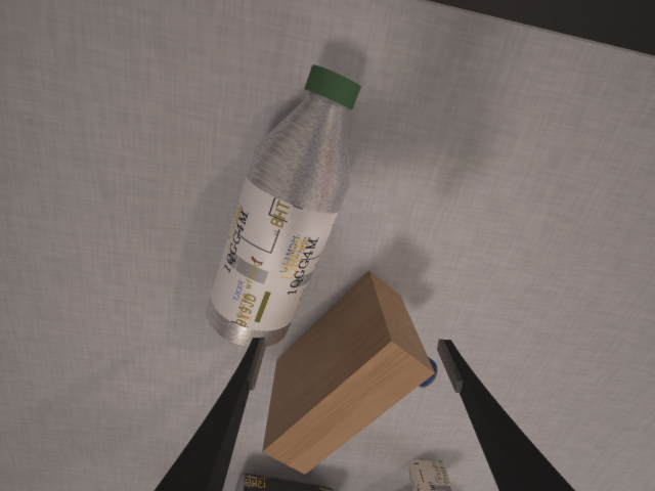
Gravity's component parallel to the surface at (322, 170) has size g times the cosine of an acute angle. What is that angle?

around 56 deg

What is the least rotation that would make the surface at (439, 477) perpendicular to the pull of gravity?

around 90 deg

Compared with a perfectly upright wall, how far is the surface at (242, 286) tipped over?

around 69 deg

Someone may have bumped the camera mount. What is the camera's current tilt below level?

around 67 deg

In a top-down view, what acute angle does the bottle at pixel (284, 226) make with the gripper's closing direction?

around 68 deg

